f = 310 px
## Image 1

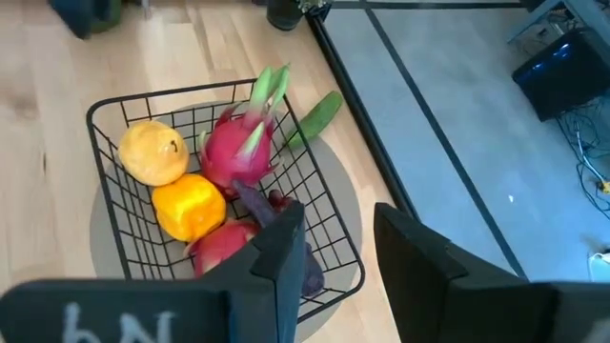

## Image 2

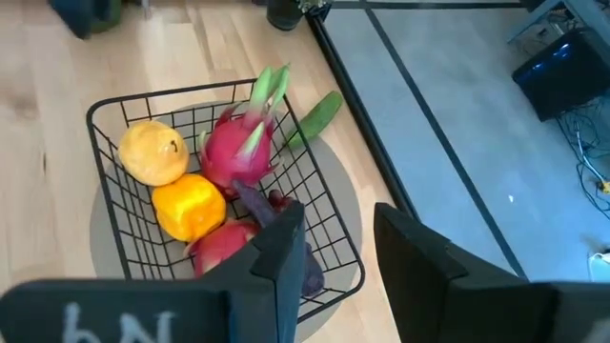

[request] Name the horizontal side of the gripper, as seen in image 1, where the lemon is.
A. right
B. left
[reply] B
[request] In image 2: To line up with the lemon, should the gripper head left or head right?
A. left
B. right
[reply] A
